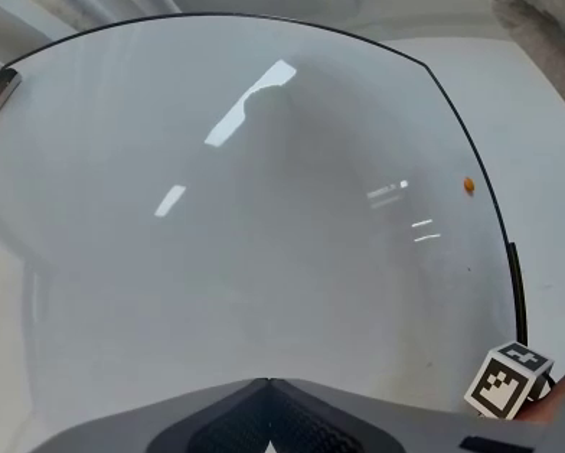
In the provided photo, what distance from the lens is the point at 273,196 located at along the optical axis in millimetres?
261

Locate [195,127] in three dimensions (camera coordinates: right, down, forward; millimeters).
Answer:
(-113, -135, 274)

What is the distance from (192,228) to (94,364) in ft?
0.597

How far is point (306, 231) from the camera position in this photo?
0.837 feet

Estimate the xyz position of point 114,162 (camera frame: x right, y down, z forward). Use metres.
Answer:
(-0.206, -0.089, 0.232)

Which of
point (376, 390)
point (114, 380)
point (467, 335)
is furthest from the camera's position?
point (467, 335)

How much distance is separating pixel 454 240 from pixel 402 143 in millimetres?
190

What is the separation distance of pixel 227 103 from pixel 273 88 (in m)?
0.083

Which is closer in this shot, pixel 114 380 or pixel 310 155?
pixel 114 380

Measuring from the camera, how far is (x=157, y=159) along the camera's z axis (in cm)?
24.6

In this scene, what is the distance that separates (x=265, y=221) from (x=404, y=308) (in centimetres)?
21.0

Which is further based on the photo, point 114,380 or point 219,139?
point 219,139

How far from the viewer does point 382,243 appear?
0.276 meters

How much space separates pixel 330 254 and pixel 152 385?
24.3 cm

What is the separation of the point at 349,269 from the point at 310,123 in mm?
220

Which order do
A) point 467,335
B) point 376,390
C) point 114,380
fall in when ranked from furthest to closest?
point 467,335 > point 376,390 > point 114,380

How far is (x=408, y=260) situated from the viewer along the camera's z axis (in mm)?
279

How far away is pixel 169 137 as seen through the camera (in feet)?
0.853

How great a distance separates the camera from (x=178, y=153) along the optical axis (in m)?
0.254

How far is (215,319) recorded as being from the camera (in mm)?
197

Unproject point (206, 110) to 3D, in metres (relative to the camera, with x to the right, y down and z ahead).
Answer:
(-0.103, -0.167, 0.289)

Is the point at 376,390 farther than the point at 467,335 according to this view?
No

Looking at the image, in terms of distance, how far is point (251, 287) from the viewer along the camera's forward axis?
0.217 meters
